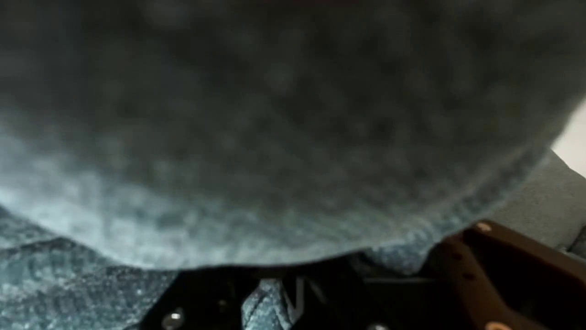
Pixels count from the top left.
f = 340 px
How far into the scene is point (x=547, y=194), counting from the camera? No need to be exact.
764 mm
How far into the scene is point (x=501, y=226), counting from the camera? No need to be exact.
118 mm
Give me the depth of point (x=466, y=284). No need to be exact.
84 mm
Straight-line distance, point (x=475, y=270) to point (x=460, y=244)? No need to be exact.
12 mm
How far does point (x=356, y=254) lie from the point of view of this shot? No need to be exact.
97 mm
How far is point (x=460, y=244) from where the picture was taken? No need to be exact.
103 mm
